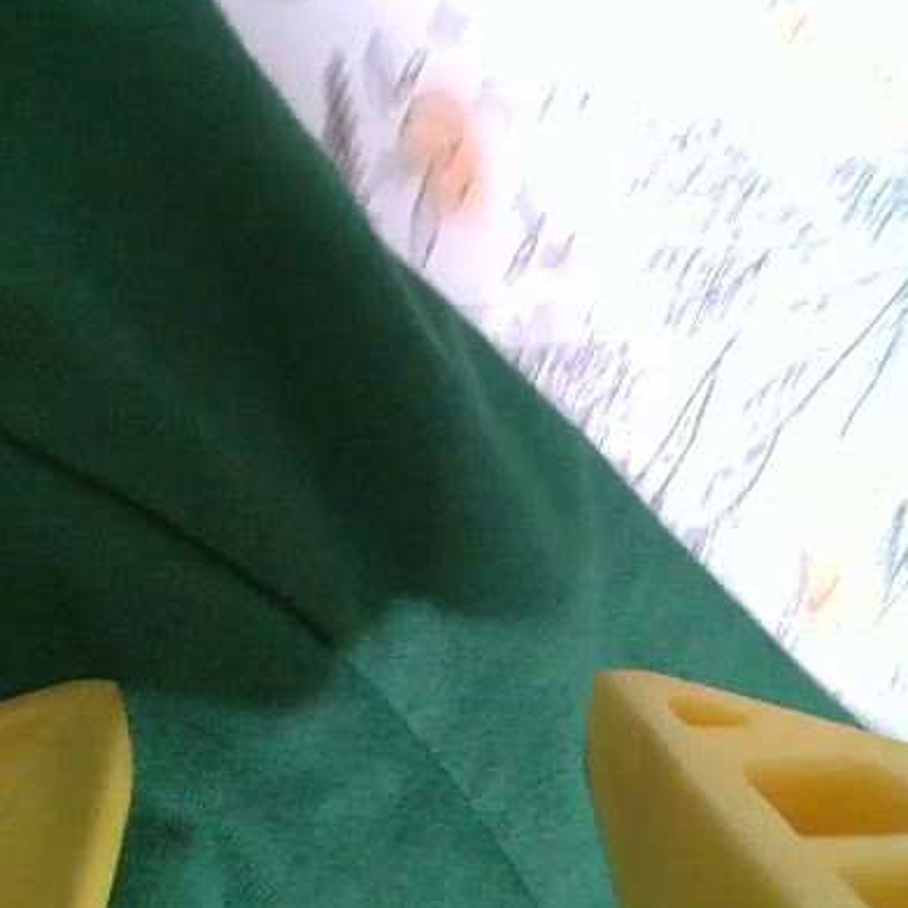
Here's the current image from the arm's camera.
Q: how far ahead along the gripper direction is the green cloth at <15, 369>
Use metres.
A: 0.008
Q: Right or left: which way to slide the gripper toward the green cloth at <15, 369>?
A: left
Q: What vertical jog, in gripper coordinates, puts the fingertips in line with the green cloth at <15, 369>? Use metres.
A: up: 0.035
